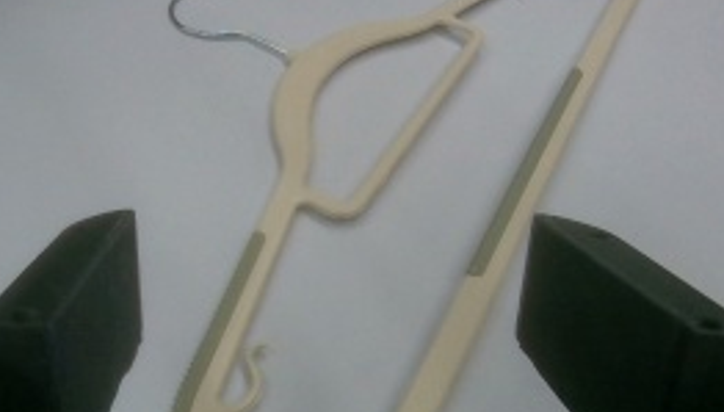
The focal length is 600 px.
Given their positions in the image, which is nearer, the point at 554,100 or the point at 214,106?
the point at 214,106

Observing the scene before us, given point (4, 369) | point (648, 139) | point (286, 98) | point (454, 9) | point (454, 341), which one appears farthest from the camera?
point (454, 9)

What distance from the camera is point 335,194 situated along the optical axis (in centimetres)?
24.7

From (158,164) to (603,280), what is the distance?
0.193 meters

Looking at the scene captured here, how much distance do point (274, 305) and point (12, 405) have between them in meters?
0.148

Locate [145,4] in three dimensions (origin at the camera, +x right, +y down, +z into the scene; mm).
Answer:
(-114, -106, 303)

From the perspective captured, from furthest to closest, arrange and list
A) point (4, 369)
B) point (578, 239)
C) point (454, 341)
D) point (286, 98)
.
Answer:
point (286, 98) > point (454, 341) > point (578, 239) > point (4, 369)

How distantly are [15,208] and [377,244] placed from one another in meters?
0.140

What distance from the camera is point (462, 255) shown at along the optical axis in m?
0.239

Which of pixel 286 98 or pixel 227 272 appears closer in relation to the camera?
pixel 227 272

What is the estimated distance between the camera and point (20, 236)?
20.6cm

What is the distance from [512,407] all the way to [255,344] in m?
0.087

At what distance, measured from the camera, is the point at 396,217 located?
245 mm

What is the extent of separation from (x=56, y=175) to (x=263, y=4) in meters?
0.152

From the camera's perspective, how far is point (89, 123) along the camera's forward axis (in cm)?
24.6

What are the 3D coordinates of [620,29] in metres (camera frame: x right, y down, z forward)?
(0.144, -0.100, 0.363)

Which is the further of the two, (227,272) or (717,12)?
(717,12)

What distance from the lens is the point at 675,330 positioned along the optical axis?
0.076 metres

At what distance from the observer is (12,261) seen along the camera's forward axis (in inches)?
7.84

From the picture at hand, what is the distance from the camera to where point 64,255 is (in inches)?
3.10

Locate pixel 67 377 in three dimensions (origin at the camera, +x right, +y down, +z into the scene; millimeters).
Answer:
(-35, 20, 66)

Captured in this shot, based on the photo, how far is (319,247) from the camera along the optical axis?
0.749 ft

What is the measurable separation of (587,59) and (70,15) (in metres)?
0.267
